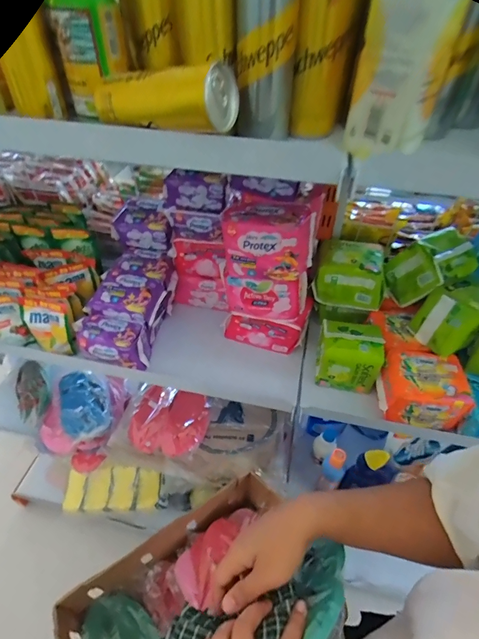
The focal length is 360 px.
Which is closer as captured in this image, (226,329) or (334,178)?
(334,178)

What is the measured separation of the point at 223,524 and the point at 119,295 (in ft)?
1.665

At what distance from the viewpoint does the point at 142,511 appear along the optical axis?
107.3 centimetres

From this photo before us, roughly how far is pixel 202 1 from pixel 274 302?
1.307 ft

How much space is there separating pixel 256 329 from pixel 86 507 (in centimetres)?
85.2

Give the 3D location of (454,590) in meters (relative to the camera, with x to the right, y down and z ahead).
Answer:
(0.166, 0.208, 0.279)

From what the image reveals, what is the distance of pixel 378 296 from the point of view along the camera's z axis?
2.057 feet

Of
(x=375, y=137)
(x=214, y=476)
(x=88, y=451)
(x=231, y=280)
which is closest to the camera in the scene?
(x=375, y=137)

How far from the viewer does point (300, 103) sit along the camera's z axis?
1.166 ft

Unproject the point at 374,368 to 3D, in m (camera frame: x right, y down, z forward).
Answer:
(0.207, 0.076, 0.558)

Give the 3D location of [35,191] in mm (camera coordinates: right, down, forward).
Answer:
(-447, -281, 792)

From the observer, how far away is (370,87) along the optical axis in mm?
301

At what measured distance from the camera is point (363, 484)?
75.3cm

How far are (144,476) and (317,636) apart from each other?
896mm

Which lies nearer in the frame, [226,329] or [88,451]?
[226,329]

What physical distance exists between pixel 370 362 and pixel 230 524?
459 mm

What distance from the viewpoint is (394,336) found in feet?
1.994

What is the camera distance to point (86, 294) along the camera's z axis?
2.416 feet

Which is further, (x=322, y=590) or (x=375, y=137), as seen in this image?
(x=322, y=590)

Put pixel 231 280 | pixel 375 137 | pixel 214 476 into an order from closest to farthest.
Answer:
pixel 375 137, pixel 231 280, pixel 214 476

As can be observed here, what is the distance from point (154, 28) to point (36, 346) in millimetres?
554

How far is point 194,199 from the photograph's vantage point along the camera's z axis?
24.33 inches

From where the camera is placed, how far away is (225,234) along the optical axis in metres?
0.556
